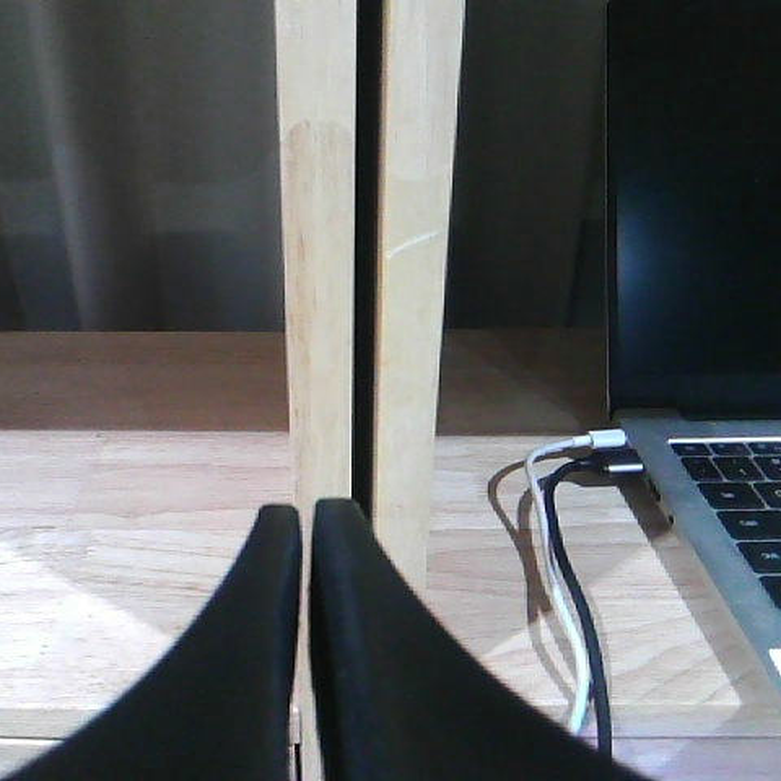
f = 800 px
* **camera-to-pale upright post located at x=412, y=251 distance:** 20.6 cm
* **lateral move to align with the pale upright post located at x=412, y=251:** 2.8 cm right
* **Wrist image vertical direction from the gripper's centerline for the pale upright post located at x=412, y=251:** up
